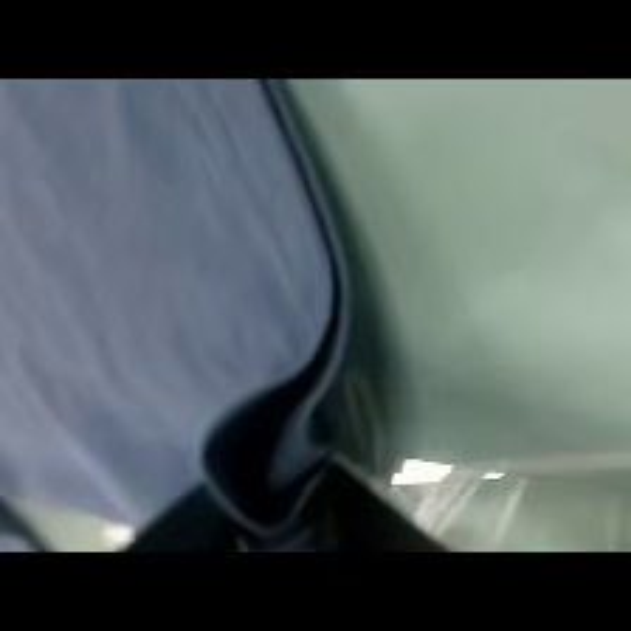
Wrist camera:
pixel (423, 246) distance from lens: 126 millimeters
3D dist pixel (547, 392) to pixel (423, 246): 37 millimeters
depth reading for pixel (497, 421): 138 millimeters
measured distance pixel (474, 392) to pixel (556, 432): 18 millimeters
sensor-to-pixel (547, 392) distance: 125 millimeters
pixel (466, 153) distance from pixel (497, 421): 58 millimeters
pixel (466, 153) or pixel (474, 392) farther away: pixel (474, 392)
